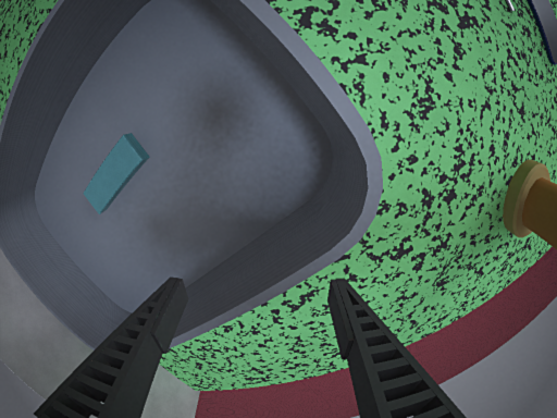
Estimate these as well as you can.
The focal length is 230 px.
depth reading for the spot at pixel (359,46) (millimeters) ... 123
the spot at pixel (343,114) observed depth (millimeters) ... 79
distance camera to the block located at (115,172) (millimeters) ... 140
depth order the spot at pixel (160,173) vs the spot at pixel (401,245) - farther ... spot at pixel (401,245)
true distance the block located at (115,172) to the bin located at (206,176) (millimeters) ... 70
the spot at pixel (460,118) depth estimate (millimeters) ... 138
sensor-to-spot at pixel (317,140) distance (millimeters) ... 147
